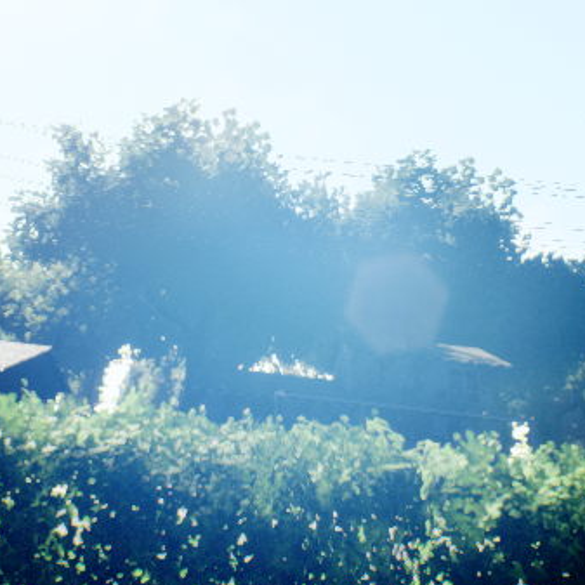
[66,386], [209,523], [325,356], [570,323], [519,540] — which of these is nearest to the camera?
[209,523]

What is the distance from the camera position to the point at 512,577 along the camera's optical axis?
3264mm

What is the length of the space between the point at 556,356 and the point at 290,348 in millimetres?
27600

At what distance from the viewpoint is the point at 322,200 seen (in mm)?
68664

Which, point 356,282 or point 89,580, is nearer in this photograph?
point 89,580

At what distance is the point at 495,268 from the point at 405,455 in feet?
212

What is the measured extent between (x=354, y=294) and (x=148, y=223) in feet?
80.6

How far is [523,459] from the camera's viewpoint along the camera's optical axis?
367 cm

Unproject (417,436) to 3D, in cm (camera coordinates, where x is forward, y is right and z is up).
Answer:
(3866, 818, -907)

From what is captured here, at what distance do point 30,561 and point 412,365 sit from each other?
38.1 metres

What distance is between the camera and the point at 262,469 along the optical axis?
131 inches

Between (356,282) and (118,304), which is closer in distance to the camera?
(118,304)

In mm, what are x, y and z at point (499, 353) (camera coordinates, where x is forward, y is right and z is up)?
(65321, 23411, -6412)

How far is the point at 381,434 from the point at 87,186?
5569 cm

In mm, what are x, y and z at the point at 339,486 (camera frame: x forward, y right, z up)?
(3247, 254, -1020)

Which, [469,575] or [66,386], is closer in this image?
[469,575]

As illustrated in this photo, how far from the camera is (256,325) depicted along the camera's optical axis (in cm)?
6112

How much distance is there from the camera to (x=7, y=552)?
3.16m

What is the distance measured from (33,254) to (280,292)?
79.1 feet

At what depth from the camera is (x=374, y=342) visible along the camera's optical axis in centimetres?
4218

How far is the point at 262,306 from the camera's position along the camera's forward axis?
5416cm

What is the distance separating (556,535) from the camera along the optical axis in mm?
3228

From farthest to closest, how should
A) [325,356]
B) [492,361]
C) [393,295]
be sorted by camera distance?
[325,356] > [393,295] > [492,361]
